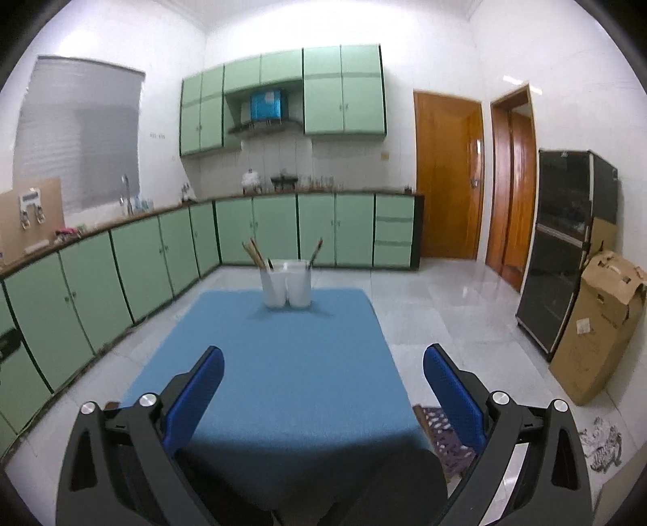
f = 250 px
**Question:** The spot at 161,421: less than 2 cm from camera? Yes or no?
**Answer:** No.

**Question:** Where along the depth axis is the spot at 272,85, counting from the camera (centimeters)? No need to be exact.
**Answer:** I'd say 201 cm.

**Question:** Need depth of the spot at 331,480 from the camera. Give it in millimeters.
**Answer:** It's roughly 329 mm from the lens.

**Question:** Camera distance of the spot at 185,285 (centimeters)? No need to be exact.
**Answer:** Around 201 cm.

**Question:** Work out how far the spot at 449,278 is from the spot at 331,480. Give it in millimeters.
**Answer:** Just about 2292 mm.

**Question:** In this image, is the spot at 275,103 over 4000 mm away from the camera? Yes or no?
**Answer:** No.

